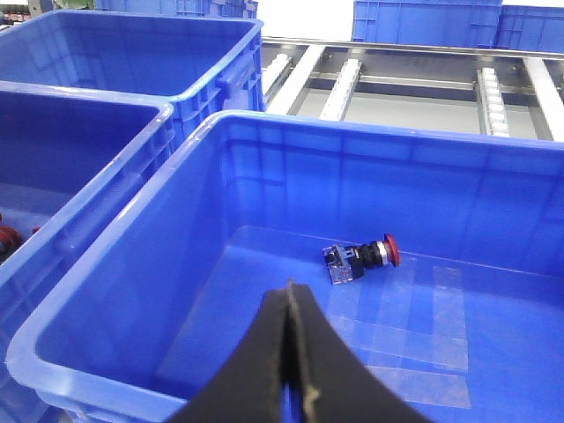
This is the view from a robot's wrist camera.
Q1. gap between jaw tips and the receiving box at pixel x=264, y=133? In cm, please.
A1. 37.0 centimetres

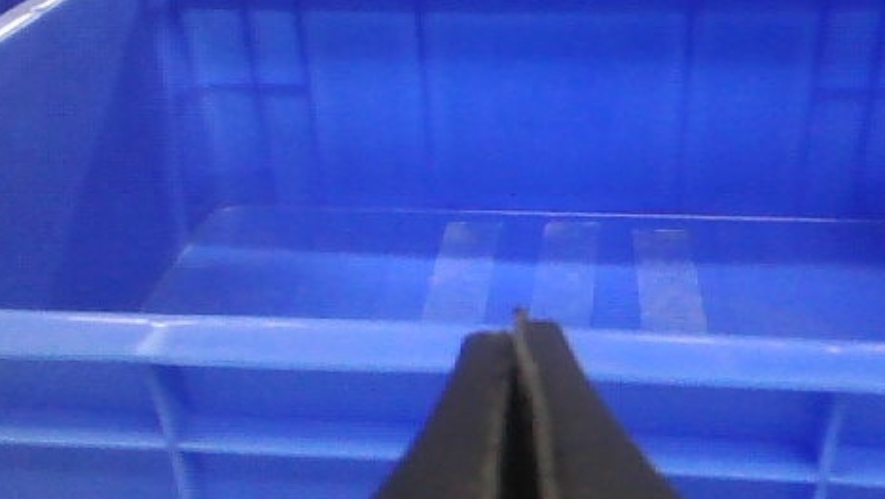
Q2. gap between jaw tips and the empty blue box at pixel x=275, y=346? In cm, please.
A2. 8.6 centimetres

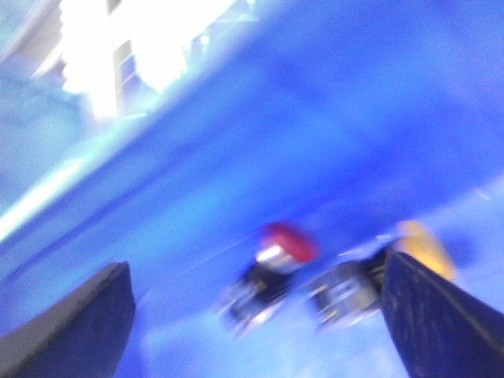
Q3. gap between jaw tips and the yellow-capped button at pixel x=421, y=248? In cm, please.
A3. 15.4 centimetres

